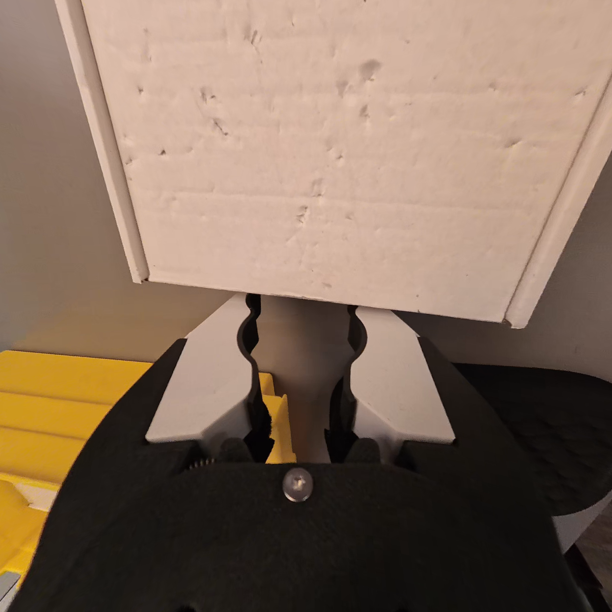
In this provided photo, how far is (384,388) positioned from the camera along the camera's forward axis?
0.07 m

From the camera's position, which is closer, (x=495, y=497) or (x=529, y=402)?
(x=495, y=497)

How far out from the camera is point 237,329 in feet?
0.32

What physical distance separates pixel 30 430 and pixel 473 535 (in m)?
0.22

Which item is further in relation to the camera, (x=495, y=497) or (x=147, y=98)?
(x=147, y=98)

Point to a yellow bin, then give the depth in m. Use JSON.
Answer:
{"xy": [49, 397], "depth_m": 0.178}

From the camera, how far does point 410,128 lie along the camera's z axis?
74mm

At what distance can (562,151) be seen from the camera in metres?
0.07

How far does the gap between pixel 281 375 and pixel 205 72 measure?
0.568 feet

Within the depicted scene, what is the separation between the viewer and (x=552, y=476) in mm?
166

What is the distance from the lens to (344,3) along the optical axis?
6.4cm

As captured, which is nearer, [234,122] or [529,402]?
[234,122]

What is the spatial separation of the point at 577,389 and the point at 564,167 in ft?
0.45

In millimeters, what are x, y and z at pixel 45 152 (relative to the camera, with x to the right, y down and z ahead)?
(-155, -91, 152)

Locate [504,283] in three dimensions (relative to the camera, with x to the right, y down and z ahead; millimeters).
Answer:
(68, -8, 88)

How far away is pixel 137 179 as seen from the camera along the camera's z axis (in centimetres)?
9.5

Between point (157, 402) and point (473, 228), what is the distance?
10.8cm

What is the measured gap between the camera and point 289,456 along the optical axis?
0.18 metres
